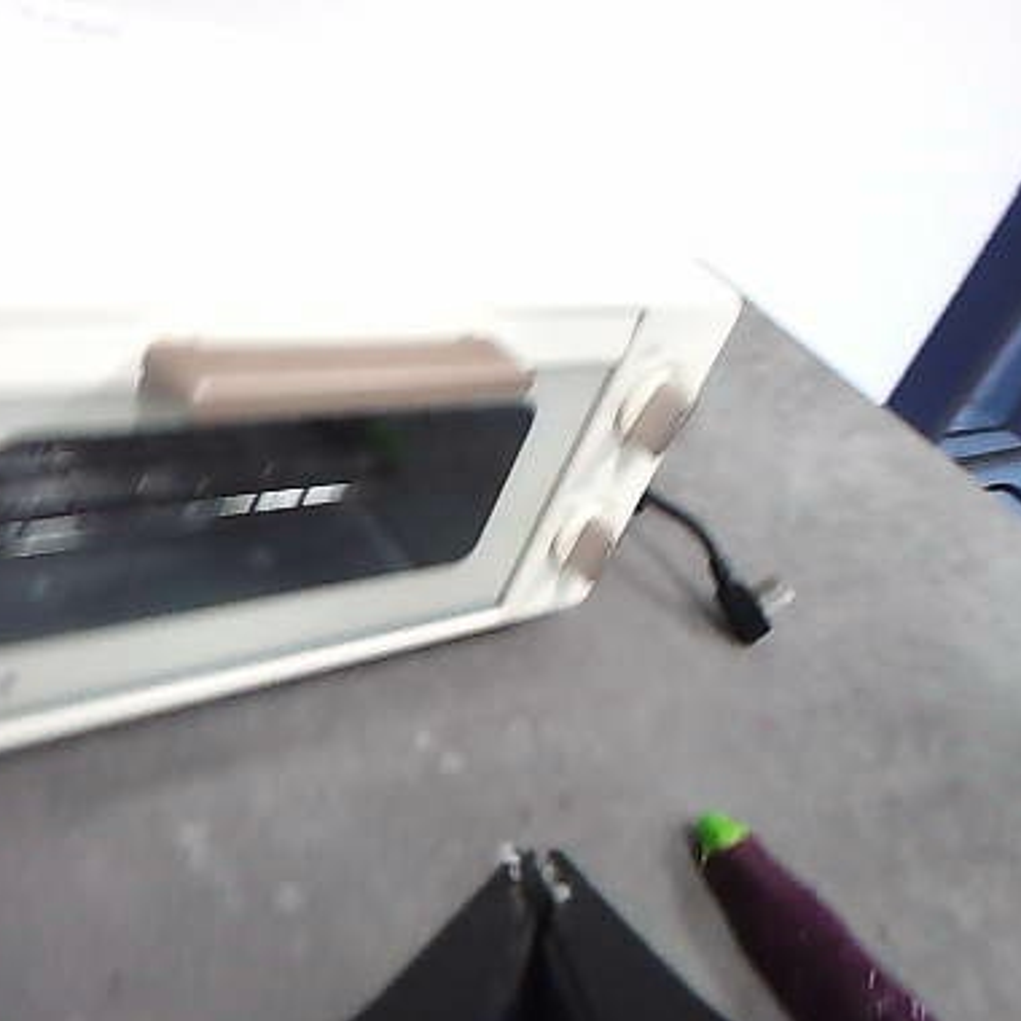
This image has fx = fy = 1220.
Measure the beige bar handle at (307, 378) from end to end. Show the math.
True size ≈ 13.1 cm
Endpoints: (143, 381), (530, 374)
Size in the image = √((530 - 143)² + (381 - 374)²) = 387 px
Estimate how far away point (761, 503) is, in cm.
85.8
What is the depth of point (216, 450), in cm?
40.2
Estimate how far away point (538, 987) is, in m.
0.110
